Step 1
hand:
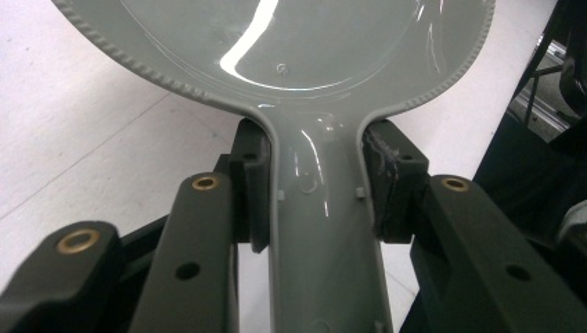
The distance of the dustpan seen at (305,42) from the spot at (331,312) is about 10 centimeters.
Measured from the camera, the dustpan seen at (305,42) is 12 centimeters away.
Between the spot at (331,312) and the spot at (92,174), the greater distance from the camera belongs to the spot at (92,174).
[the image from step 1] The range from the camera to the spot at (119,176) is 17 centimeters.
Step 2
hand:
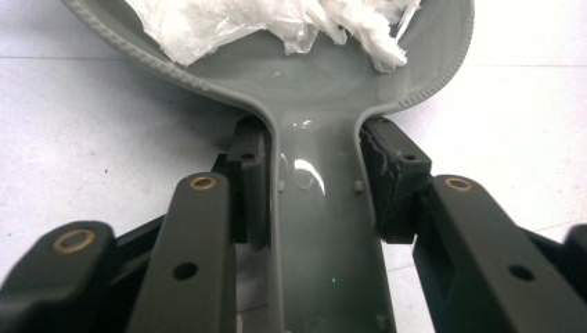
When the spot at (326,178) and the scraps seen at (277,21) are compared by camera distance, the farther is the scraps seen at (277,21).
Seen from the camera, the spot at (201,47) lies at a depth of 10 centimeters.
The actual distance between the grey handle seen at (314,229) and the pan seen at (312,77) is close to 6 centimeters.
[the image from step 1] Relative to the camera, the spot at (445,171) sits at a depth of 22 centimeters.
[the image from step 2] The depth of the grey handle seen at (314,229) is 8 centimeters.
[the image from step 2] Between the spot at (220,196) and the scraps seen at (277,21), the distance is 7 centimeters.
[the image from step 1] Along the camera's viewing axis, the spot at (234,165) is 8 centimeters out.
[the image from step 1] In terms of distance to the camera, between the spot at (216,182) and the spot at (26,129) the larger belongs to the spot at (26,129).
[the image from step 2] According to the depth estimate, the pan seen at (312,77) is 12 centimeters from the camera.
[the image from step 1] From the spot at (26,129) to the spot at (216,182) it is 16 centimeters.
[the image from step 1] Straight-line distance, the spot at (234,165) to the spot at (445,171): 18 centimeters.
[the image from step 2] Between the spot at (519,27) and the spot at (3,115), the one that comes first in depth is the spot at (3,115).
